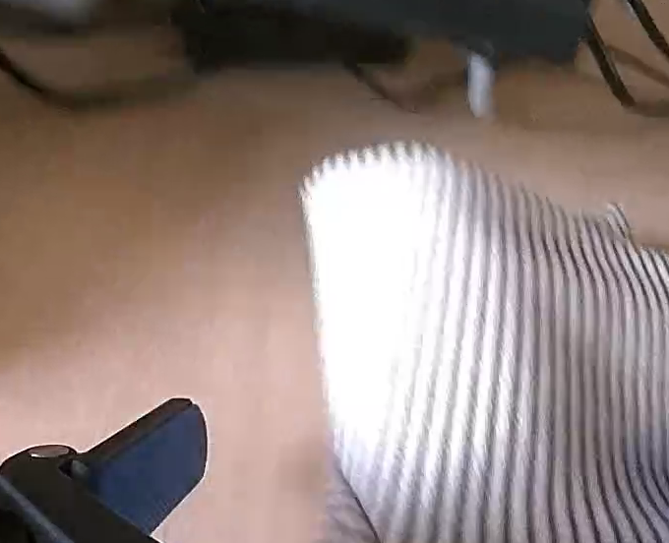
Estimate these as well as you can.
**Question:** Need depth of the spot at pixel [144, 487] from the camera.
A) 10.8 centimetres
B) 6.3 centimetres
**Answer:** A

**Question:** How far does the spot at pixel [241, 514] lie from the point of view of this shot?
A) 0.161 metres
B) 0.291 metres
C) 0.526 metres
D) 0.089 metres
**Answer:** A

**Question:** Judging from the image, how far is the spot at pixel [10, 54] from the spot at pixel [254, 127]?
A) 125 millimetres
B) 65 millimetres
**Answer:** A

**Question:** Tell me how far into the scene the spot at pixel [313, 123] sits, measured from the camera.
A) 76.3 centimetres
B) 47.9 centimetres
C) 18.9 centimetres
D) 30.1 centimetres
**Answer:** D

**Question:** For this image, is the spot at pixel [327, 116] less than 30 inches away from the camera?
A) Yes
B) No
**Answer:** A

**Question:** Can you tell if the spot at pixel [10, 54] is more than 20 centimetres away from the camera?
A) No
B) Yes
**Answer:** B

